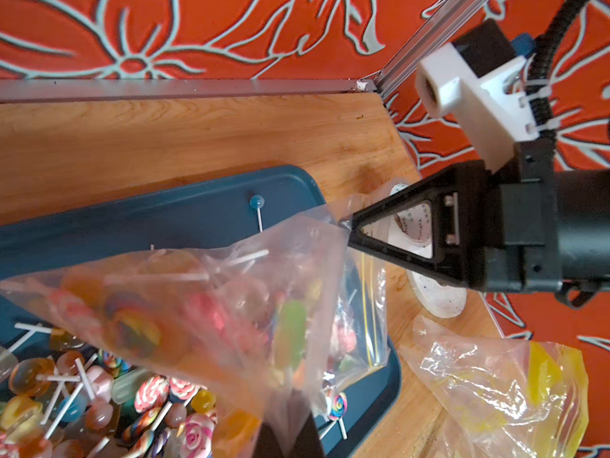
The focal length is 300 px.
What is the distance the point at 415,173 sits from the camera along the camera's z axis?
535 millimetres

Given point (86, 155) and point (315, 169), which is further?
point (315, 169)

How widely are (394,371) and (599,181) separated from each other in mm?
253

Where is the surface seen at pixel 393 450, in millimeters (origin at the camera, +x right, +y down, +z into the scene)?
(91, 216, 320)

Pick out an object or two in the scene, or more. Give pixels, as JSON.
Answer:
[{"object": "bag", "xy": [220, 312]}]

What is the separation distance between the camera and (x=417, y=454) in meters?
0.334

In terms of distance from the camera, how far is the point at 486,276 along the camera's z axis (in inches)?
6.77

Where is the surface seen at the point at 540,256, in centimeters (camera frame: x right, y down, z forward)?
(12.1, 1.3, 16.6)

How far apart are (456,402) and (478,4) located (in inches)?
20.93

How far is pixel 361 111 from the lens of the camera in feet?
1.672

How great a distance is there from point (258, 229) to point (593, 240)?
245 millimetres

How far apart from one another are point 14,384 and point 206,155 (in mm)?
226

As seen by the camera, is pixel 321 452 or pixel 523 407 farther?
pixel 523 407

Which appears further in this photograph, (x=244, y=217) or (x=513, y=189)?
(x=244, y=217)

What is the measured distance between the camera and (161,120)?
11.72 inches

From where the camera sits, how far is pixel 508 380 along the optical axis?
0.334m

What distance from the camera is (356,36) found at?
1.517 ft

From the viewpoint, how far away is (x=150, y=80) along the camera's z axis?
0.326m
